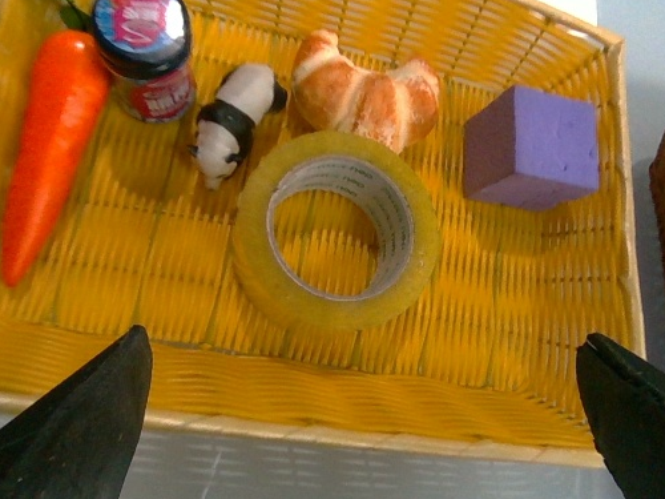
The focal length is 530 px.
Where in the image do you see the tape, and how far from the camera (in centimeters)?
(338,232), 33.5 centimeters

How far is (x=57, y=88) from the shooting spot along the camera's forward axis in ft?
0.886

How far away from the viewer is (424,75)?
33.0 centimetres

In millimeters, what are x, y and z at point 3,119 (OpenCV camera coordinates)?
(-170, -67, 263)

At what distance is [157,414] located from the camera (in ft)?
0.743

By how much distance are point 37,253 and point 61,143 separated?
0.197 ft

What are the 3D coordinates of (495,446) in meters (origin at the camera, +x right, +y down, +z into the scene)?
(0.080, 0.096, 0.264)

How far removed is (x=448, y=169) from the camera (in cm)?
36.8

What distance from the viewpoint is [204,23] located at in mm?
338

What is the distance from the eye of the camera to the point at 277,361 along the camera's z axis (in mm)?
299

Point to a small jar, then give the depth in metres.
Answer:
(146, 51), 0.242 metres

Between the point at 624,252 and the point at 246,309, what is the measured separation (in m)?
0.228

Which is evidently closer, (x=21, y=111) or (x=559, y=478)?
(x=21, y=111)

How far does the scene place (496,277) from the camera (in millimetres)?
357

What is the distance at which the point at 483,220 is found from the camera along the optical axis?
0.363 meters

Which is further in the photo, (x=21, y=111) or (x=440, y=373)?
(x=440, y=373)

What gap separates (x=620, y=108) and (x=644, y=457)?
32.8cm

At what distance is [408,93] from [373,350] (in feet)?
0.509

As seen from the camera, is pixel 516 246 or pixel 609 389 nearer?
pixel 609 389
